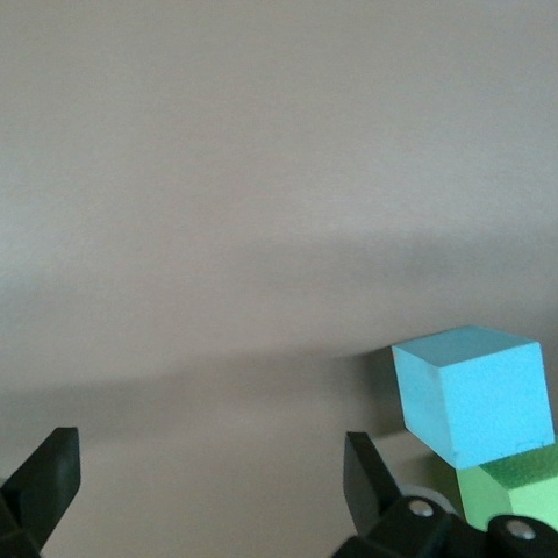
**Question:** how far r the fingers from the blue matte foam cube at pixel (473, 386)
Measure in inches.
**Answer:** 6.0

**Question:** how far r the fingers from the green block at pixel (556, 483)
Measure in inches.
**Answer:** 8.3

